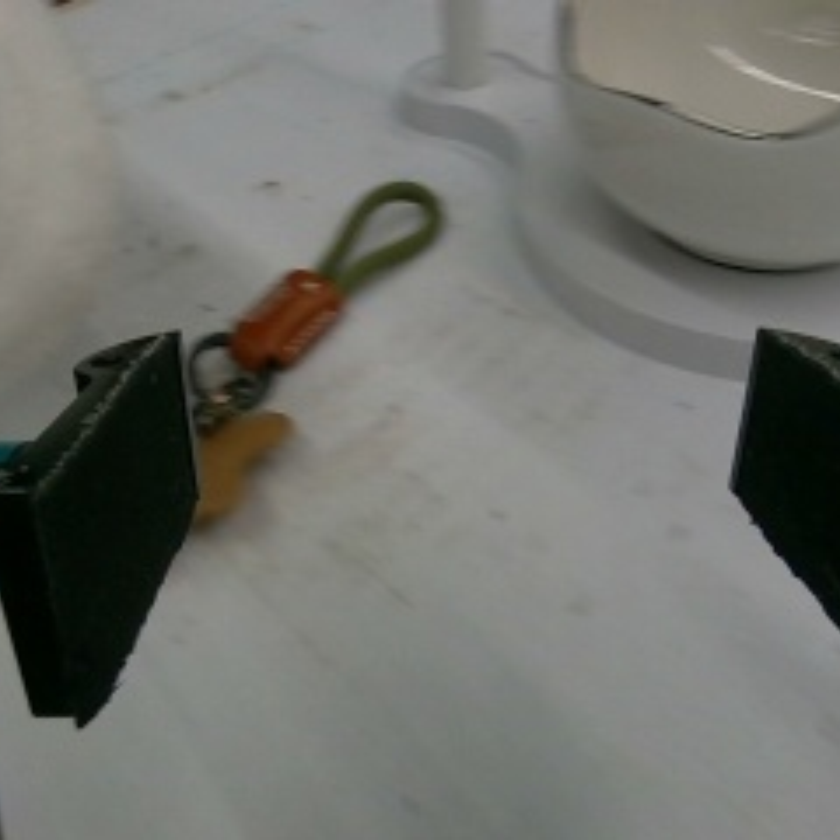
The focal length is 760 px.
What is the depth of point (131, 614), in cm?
8.8
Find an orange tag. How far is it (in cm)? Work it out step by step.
Position in the image: (288, 320)
Endpoints: (263, 301), (310, 348)
Apparent size = sqrt((310 - 263)**2 + (348 - 301)**2) = 66 px
True size ~ 2.1 cm
Depth = focal length * true size / apparent size = 760 * 2.1 / 66 = 24.2 cm
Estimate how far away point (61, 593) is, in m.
0.07
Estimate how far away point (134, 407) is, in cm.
9.2
